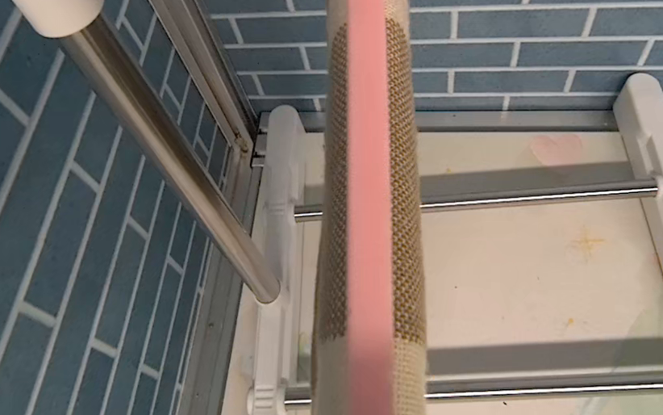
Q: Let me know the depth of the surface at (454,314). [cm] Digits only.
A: 49.8
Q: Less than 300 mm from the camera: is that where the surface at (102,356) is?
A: no
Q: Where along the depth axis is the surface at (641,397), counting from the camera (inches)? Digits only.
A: 17.7
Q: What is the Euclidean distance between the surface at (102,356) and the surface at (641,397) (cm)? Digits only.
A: 42.9
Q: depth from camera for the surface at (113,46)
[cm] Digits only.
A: 22.3
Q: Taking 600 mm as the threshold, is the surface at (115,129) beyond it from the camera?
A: no
